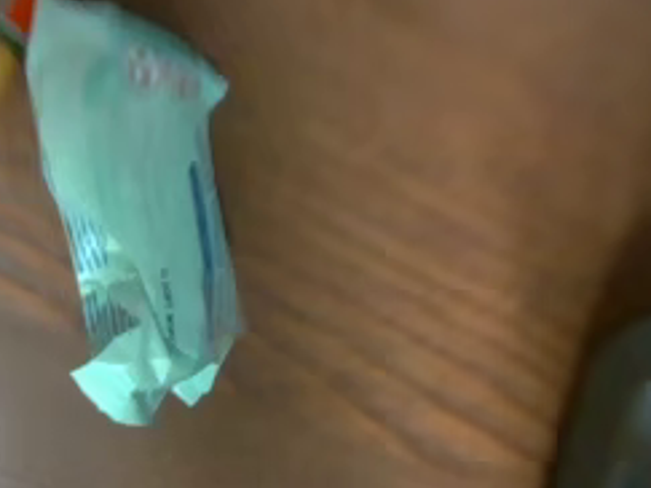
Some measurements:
From the camera's viewpoint, the farther of the spot at pixel (604, 462) and the spot at pixel (22, 395) is the spot at pixel (604, 462).
The spot at pixel (148, 449) sits deeper in the scene than the spot at pixel (135, 288), by 6.1 centimetres.
From where the picture was taken, the spot at pixel (33, 135) is about 26.7 centimetres away.
